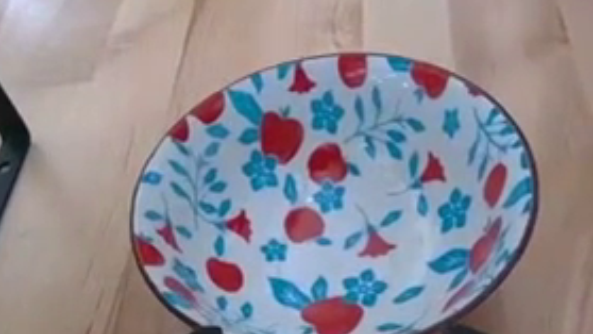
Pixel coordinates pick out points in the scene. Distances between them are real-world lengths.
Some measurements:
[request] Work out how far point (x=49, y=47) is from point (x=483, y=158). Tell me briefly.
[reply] Between point (x=49, y=47) and point (x=483, y=158), the distance is 0.263 meters.
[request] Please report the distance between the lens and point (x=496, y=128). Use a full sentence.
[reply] The estimated depth of point (x=496, y=128) from the camera is 0.214 meters.
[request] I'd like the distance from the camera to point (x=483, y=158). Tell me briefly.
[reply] The camera is separated from point (x=483, y=158) by 0.219 meters.
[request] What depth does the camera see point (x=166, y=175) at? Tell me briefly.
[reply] The distance between the lens and point (x=166, y=175) is 0.228 meters.
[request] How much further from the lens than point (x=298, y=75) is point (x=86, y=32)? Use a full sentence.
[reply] The depth of point (x=86, y=32) exceeds that of point (x=298, y=75) by 0.140 meters.
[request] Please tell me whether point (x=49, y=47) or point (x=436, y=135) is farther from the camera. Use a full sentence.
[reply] Comparing how far point (x=49, y=47) and point (x=436, y=135) are from the camera, the farther is point (x=49, y=47).
